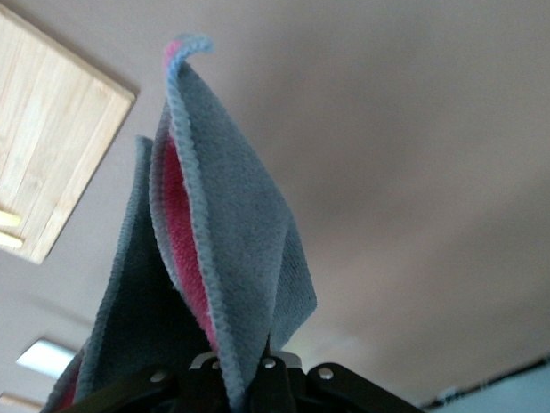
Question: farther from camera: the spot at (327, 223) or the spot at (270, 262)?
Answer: spot at (327, 223)

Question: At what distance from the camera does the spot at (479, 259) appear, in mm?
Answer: 485

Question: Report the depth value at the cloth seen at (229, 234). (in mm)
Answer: 122

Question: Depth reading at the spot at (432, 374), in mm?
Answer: 677

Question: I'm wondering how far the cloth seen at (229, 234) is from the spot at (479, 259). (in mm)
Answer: 479

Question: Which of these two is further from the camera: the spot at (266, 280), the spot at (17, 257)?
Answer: spot at (17, 257)

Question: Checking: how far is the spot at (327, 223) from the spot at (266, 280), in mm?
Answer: 329

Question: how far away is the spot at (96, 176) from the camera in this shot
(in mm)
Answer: 408

